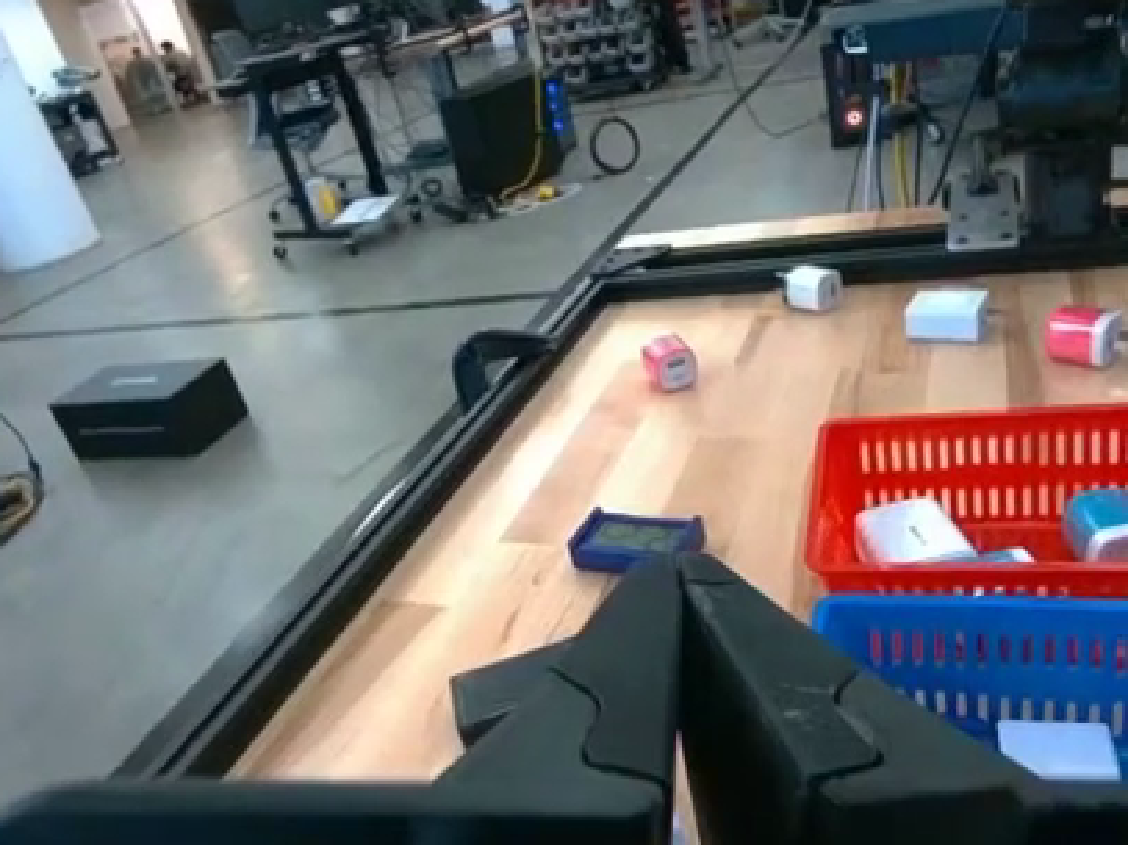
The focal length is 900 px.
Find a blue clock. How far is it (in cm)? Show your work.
Location: (619, 538)
Opposite edges: (572, 537), (699, 548)
Span in the image = √((699 - 572)² + (548 - 537)²) = 127 px
Actual span ≈ 6.7 cm
Distance from the camera = focal length × actual span / span in the image = 900 × 6.7 / 127 = 47.5 cm
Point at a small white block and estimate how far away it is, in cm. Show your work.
Location: (946, 311)
Opposite edges: (907, 315), (985, 315)
Span in the image = 985 - 907 = 78 px
Actual span ≈ 4.8 cm
Distance from the camera = focal length × actual span / span in the image = 900 × 4.8 / 78 = 55.4 cm
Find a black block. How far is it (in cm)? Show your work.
Location: (151, 411)
Opposite edges: (54, 413), (245, 406)
Span in the image = √((245 - 54)² + (413 - 406)²) = 191 px
Actual span ≈ 61.3 cm
Distance from the camera = focal length × actual span / span in the image = 900 × 61.3 / 191 = 288.8 cm
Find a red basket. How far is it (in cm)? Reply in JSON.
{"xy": [1001, 464], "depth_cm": 41.1}
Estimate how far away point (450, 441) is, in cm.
59.7
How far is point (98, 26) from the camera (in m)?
5.188
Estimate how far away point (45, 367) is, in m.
3.749
